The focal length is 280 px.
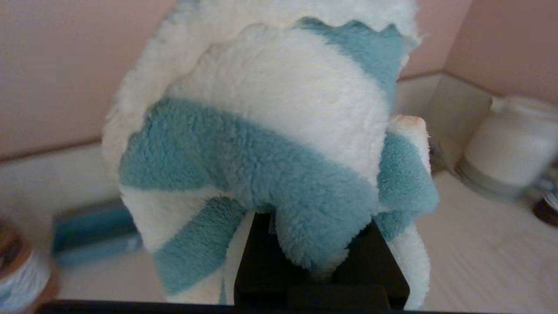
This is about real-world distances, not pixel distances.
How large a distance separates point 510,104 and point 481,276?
0.316 meters

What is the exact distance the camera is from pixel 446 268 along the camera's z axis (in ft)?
1.498

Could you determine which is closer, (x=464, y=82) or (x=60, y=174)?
(x=60, y=174)

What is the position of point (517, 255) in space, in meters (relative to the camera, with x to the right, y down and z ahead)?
(0.416, 0.166, 0.487)

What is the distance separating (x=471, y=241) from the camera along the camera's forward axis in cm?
50.2

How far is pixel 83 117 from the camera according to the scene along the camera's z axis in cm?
41.3

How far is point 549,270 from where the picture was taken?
1.539 ft

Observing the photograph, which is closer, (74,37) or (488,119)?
(74,37)

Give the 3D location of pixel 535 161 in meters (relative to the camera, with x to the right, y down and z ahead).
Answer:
(0.479, 0.000, 0.521)

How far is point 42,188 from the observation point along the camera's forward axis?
419 mm

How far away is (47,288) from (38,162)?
0.573 ft

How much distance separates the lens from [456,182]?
62.3 cm

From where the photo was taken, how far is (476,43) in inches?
25.33

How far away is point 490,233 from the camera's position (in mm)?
520

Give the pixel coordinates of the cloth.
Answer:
(270, 144)

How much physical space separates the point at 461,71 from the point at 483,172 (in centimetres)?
27.4

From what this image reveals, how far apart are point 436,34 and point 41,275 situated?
832 millimetres

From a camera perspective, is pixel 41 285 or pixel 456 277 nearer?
pixel 41 285
